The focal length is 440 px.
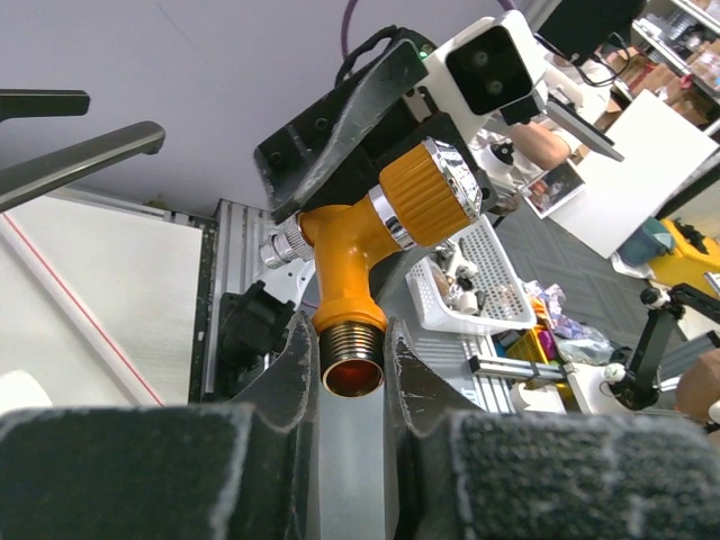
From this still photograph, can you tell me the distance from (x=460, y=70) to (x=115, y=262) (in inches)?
23.61

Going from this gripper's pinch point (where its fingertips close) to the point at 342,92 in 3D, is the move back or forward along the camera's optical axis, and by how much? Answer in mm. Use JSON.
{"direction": "forward", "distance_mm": 76}

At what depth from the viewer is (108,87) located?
24.67 inches

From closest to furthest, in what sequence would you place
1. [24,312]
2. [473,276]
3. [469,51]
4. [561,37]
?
1. [469,51]
2. [24,312]
3. [561,37]
4. [473,276]

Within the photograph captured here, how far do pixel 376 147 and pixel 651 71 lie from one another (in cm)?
496.0

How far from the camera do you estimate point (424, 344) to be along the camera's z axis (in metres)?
0.86

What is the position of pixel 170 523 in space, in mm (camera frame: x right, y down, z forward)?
(-16, 20, 35)

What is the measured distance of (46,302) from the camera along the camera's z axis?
1.885ft

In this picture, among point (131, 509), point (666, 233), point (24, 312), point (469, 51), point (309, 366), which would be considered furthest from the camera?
point (666, 233)

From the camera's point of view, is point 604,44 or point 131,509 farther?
point 604,44

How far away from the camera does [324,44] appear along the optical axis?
64.0cm

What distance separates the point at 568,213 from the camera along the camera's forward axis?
404.4cm

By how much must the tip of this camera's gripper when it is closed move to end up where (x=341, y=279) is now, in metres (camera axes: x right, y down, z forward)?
(-0.006, -0.015, 0.010)

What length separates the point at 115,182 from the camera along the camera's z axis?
0.75 meters

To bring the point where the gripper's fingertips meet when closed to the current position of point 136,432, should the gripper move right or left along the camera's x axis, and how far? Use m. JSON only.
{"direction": "left", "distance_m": 0.017}

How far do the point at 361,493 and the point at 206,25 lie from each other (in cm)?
68.1

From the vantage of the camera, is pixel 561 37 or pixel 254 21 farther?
pixel 561 37

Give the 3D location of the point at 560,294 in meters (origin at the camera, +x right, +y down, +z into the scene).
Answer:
(1.142, 0.120, 2.541)

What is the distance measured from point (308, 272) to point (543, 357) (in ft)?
5.91

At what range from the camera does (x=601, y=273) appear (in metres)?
3.69

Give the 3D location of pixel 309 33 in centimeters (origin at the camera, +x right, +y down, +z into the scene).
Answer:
(-7.7, -34.3, 62.3)

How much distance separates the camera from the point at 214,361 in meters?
0.63

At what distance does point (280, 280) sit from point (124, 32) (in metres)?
0.39

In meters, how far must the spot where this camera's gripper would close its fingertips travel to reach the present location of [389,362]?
0.04

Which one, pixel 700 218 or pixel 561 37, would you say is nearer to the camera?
pixel 561 37

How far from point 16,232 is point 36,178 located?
1.357 feet

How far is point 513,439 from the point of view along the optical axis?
4.1cm
